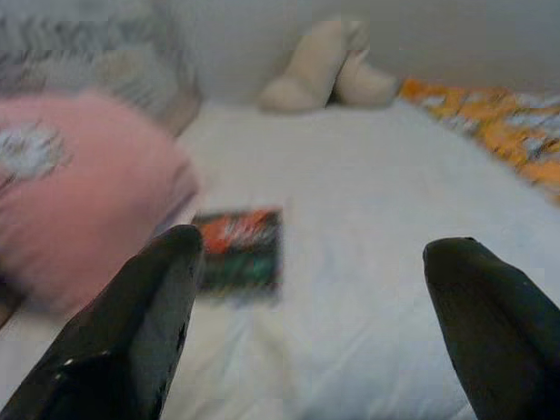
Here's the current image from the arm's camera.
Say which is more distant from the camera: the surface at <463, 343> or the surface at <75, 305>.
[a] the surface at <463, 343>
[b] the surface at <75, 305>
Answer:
[b] the surface at <75, 305>
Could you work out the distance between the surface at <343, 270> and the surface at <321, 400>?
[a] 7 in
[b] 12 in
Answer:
[a] 7 in
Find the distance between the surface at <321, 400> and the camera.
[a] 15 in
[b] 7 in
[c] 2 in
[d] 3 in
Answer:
[a] 15 in
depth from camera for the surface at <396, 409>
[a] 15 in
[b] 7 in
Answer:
[a] 15 in
